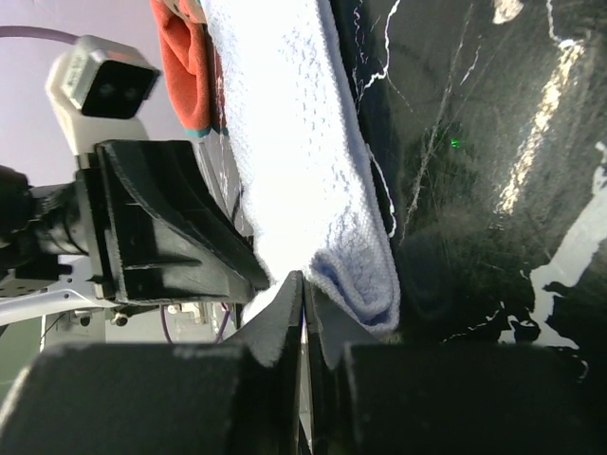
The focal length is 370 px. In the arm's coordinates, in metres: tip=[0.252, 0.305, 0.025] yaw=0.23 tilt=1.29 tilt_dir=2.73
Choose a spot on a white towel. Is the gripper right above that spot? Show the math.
White towel: pixel (310, 208)
Going straight down, the gripper lands at: (302, 279)
Gap right in the picture ≈ 0.002 m
Gap up in the picture ≈ 0.029 m
Picture right, in the arm's axes = (cos(yaw), sin(yaw)) = (cos(0.23), sin(0.23)) = (0.974, 0.228)
Picture up, in the arm's axes = (-sin(yaw), cos(yaw)) = (-0.228, 0.974)
Move = gap right * picture right + gap up * picture up = 0.002 * (0.974, 0.228) + 0.029 * (-0.228, 0.974) = (-0.005, 0.029) m
Goal = tip + move = (0.252, 0.305) + (-0.005, 0.029) = (0.247, 0.334) m
Length of the move = sqrt((-0.005)^2 + 0.029^2) = 0.029 m
Lined up (within 0.02 m)? 0.029 >= 0.02, so no
